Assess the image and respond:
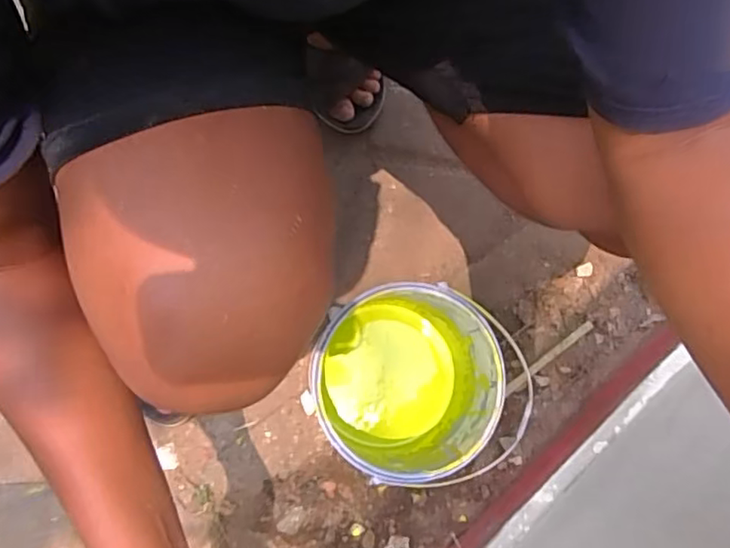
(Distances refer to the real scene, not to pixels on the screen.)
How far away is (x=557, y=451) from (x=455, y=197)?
0.336m

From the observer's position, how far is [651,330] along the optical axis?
74.9cm

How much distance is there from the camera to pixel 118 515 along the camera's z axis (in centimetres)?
36.8

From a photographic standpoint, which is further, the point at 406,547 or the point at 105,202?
the point at 406,547

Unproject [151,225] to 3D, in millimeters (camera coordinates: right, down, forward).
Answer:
(-90, -20, 254)

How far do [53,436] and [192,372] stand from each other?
0.590 feet

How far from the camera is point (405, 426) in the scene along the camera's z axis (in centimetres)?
73.0

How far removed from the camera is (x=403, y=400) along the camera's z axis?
0.740 metres

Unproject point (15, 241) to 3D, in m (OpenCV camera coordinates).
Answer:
(-0.219, -0.020, 0.379)

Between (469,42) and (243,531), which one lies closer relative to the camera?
(469,42)

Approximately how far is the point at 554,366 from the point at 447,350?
13.6cm

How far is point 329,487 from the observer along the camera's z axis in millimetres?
718

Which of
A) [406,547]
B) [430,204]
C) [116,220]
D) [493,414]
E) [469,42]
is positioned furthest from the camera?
[430,204]

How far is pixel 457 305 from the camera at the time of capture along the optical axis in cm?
58.0

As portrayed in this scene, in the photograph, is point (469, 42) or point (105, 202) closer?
point (105, 202)

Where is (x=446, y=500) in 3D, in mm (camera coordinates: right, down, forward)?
(97, 268, 717)

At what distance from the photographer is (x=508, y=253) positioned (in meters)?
0.774

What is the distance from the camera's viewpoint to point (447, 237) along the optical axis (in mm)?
782

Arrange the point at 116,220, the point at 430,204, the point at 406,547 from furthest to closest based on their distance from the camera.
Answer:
the point at 430,204
the point at 406,547
the point at 116,220

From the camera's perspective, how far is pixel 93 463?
0.377 meters

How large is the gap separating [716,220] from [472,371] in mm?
390

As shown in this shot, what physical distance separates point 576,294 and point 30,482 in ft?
2.310

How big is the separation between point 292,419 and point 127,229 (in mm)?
516
